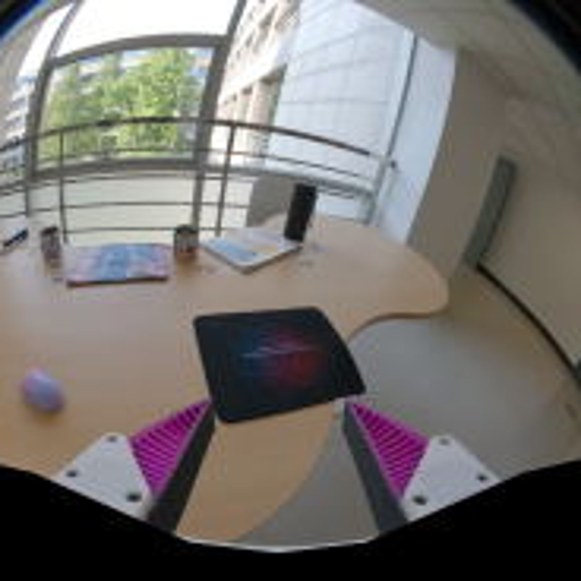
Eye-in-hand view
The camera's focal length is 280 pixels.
Need depth of the spot at (481, 339) from the camera. A rough figure will do.
2.2 meters
What's the range from the camera to the spot at (484, 399)? A rough figure will do.
1.5 meters
camera to the spot at (235, 412) distance pls
A rough figure will do.
0.4 meters
